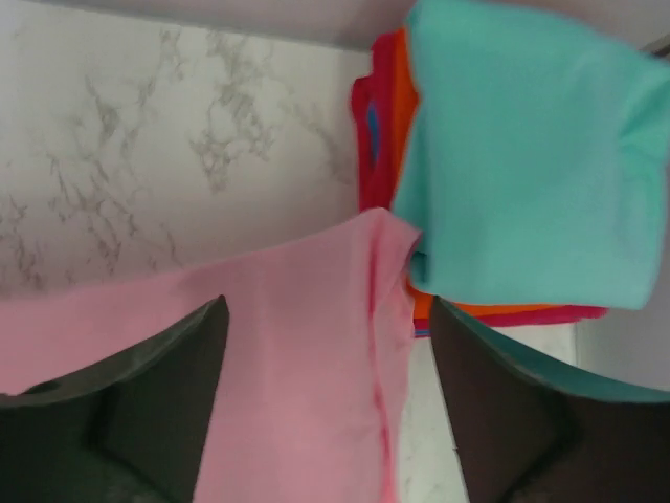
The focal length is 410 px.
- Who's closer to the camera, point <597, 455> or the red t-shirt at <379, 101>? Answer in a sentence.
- Between point <597, 455> and the red t-shirt at <379, 101>, the one closer to the camera is point <597, 455>.
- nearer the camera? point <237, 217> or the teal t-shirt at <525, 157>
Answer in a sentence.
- Of the two, point <237, 217> and the teal t-shirt at <525, 157>, the one nearest the camera is the teal t-shirt at <525, 157>.
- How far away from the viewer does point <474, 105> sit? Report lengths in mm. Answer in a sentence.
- The depth of point <474, 105> is 256 millimetres.
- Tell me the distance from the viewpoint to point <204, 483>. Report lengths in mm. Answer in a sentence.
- Point <204, 483> appears at a camera distance of 312 millimetres.
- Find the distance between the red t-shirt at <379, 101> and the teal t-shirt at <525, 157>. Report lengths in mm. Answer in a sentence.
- The red t-shirt at <379, 101> and the teal t-shirt at <525, 157> sit about 115 millimetres from each other.
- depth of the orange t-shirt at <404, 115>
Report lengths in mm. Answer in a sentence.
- From the viewpoint of this photo, the orange t-shirt at <404, 115> is 286 millimetres away.
